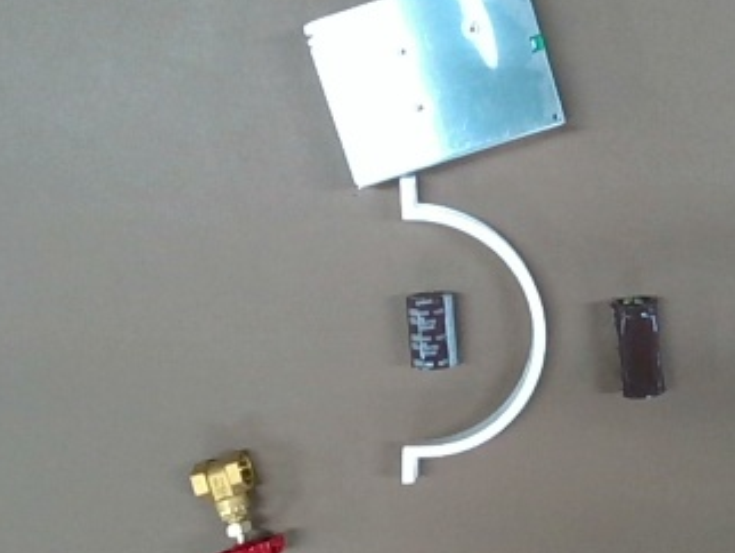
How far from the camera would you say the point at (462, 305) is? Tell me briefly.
Depth: 577 mm.

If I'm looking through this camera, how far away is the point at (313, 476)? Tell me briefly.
Approximately 607 mm.

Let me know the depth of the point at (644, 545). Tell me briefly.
Maybe 582 mm.

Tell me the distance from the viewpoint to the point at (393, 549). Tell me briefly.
The depth is 607 mm.

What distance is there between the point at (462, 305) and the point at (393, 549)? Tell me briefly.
I get 178 mm.

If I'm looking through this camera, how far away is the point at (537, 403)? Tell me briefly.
Maybe 579 mm.

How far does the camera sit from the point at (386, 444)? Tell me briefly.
Its depth is about 597 mm.

